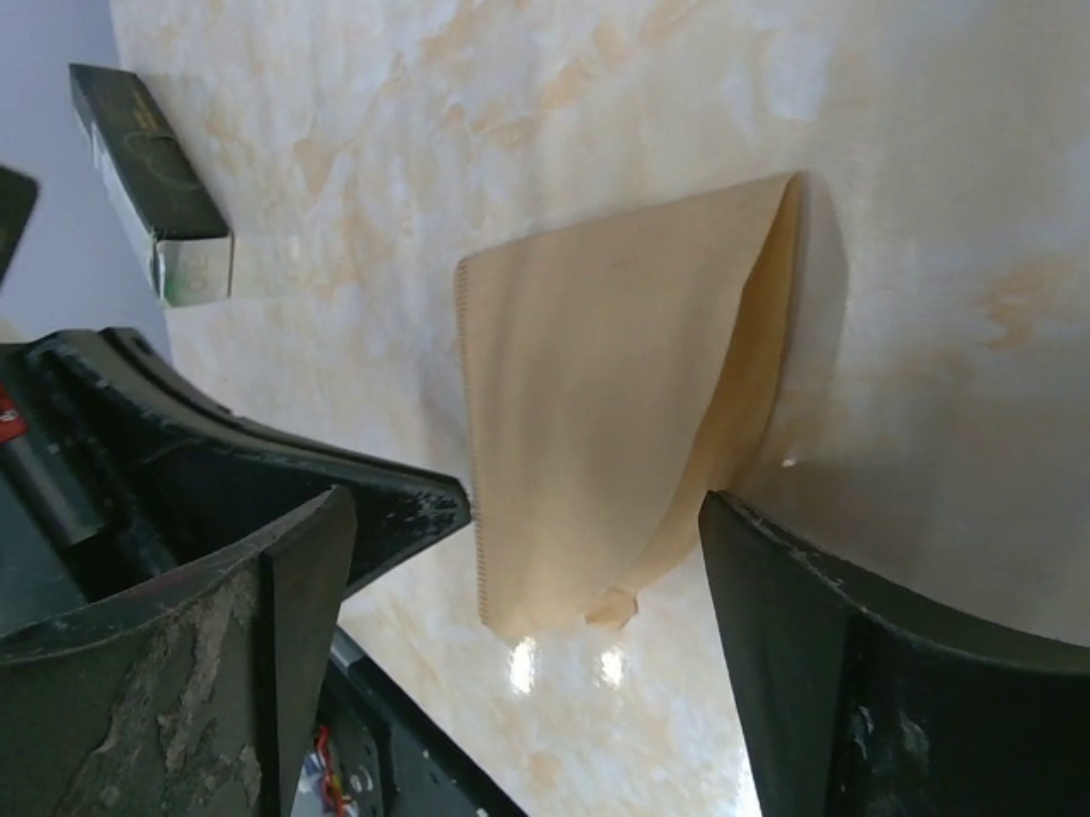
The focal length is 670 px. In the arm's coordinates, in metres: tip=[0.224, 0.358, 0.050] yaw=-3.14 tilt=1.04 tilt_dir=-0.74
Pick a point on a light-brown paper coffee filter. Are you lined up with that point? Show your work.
Light-brown paper coffee filter: at (622, 336)
Where the gripper would land if it went straight down: (576, 490)
Offset right in the image ≈ 0.007 m
Offset up in the image ≈ 0.037 m
Image right, in the arm's axes = (cos(yaw), sin(yaw)) = (cos(-3.14), sin(-3.14)) = (-1.000, -0.002)
Image up, in the arm's axes = (-sin(yaw), cos(yaw)) = (0.002, -1.000)
Move = offset right × image right + offset up × image up = 0.007 × (-1.000, -0.002) + 0.037 × (0.002, -1.000) = (-0.007, -0.037) m
Goal = tip + move = (0.224, 0.358) + (-0.007, -0.037) = (0.217, 0.321) m
Distance to move = √((-0.007)² + (-0.037)²) = 0.038 m
Lined up (within 0.02 m)? 0.038 ≥ 0.02, so no
